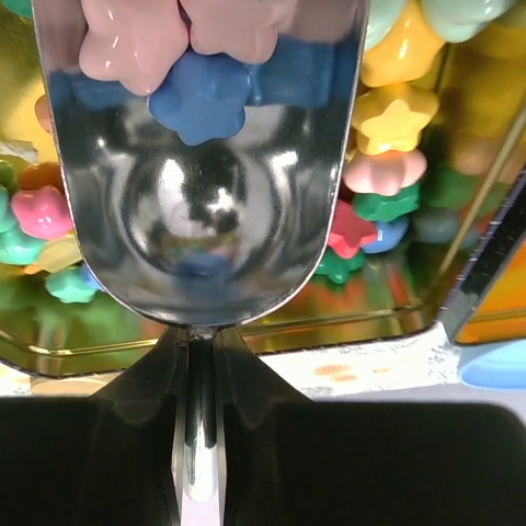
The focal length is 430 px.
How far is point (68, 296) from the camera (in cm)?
19.7
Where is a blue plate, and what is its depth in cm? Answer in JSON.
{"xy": [522, 364], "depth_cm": 37.5}
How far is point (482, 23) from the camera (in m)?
0.088
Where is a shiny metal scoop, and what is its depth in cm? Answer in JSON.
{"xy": [205, 235], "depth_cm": 10.3}
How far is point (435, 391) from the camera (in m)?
0.502
